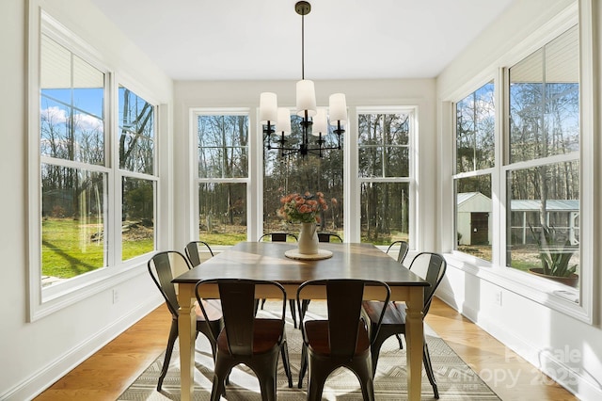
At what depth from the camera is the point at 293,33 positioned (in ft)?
10.1

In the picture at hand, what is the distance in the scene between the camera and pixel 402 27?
3012mm

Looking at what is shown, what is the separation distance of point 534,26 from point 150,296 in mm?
4357

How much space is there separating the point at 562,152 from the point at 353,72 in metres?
2.38

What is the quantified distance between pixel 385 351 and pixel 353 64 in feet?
9.78

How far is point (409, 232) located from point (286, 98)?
93.4 inches

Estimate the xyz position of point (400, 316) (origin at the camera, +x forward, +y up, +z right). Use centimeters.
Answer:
(217, -76, 65)

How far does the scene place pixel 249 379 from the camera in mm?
2244

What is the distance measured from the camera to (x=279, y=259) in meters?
2.45

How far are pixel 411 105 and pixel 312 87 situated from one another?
2.27 m

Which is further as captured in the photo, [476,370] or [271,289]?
[476,370]

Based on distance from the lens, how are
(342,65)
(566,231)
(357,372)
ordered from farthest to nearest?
(342,65) → (566,231) → (357,372)

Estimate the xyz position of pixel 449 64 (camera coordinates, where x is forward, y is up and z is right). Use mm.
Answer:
(3826, 1576, 1717)

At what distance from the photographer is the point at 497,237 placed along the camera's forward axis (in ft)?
10.1

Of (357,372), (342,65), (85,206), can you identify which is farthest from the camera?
(342,65)

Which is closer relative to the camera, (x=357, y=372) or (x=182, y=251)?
(x=357, y=372)

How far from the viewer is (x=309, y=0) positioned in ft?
8.49

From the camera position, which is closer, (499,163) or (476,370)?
(476,370)

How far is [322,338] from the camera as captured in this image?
5.99ft

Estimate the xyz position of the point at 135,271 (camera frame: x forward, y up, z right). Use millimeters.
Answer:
(3359, -723, -1680)

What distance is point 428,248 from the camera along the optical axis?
4.23 m

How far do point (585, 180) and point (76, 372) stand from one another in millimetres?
3618

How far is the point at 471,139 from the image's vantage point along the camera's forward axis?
3.65 meters
